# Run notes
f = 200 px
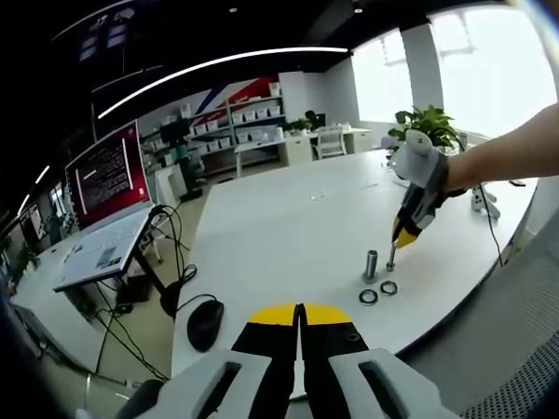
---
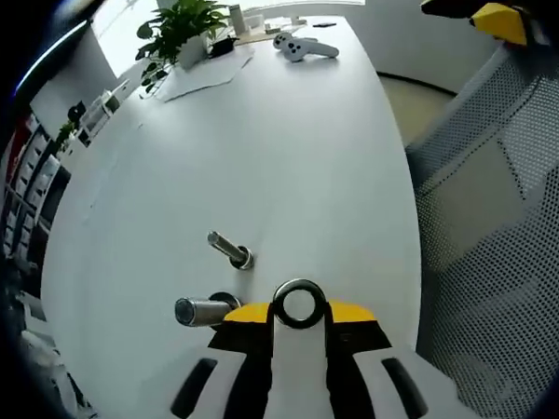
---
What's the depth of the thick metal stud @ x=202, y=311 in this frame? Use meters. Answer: 0.10 m
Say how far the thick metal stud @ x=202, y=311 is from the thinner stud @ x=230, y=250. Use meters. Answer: 0.05 m
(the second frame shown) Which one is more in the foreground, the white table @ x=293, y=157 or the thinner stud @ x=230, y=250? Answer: the thinner stud
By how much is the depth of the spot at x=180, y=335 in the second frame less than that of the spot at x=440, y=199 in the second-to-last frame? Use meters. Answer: 0.07 m
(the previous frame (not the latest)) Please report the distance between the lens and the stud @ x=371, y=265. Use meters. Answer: 0.32 m
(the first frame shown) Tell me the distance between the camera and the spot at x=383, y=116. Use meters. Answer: 3.19 m
